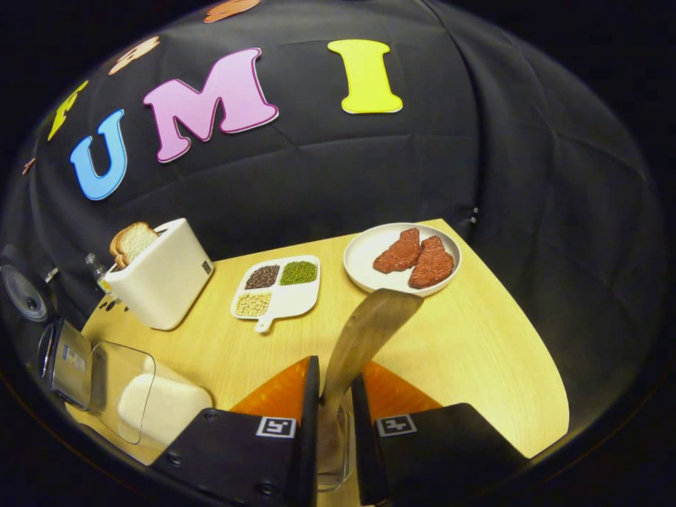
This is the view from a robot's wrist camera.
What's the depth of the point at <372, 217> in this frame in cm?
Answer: About 63.5 centimetres
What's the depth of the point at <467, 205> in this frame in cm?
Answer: About 66.0 centimetres
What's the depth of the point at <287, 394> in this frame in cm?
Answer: About 8.8 centimetres
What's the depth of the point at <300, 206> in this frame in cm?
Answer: About 58.3 centimetres
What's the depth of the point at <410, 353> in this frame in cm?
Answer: About 23.3 centimetres
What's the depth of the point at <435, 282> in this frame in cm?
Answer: About 30.7 centimetres
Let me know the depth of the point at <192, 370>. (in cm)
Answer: About 24.9 centimetres
